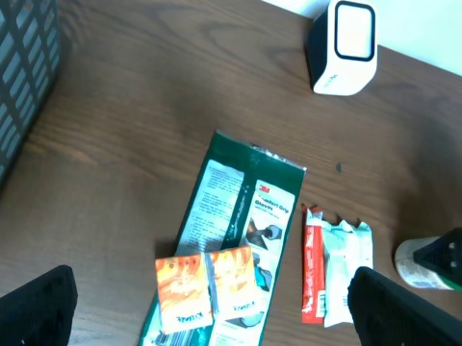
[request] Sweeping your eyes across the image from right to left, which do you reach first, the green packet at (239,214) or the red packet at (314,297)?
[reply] the red packet
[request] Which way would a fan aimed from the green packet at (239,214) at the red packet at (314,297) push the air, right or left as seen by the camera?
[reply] right
